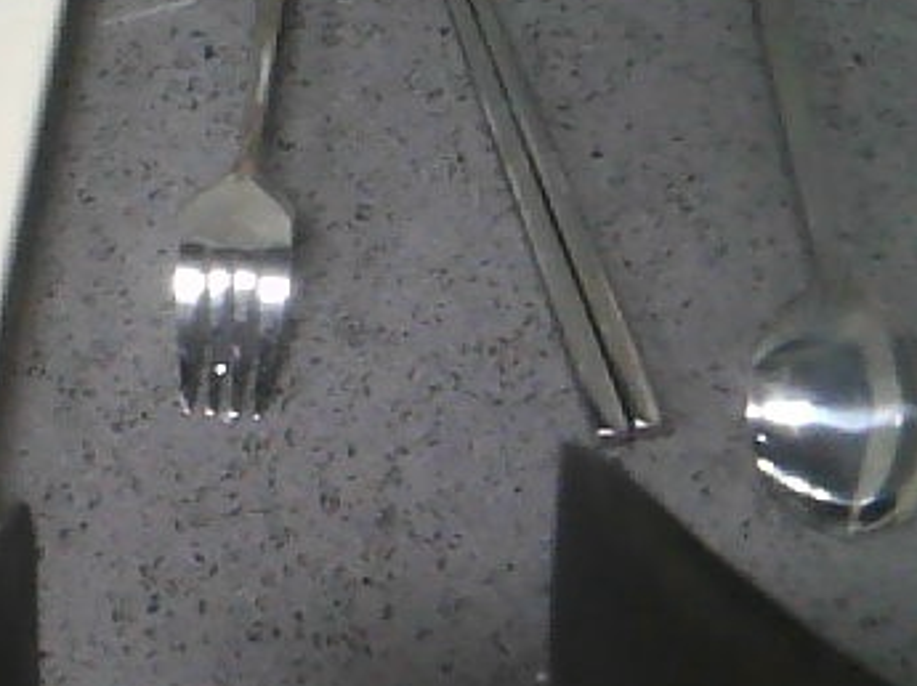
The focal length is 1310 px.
| end effector tip to the fork at <240, 229> distance | 17cm |
| sideways alignment to the spoon | right by 11cm |
| fingers to the spoon forward along the approach axis | 13cm |
